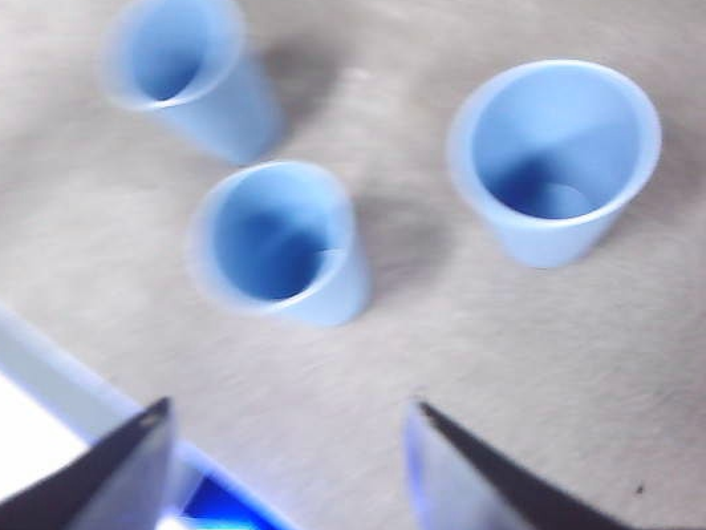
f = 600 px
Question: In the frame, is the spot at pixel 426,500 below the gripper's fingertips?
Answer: yes

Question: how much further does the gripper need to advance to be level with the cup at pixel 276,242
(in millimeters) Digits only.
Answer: 258

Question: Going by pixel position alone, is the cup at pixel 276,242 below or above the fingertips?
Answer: above

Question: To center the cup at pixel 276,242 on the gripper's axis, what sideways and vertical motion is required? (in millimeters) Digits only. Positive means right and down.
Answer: (-9, 34)

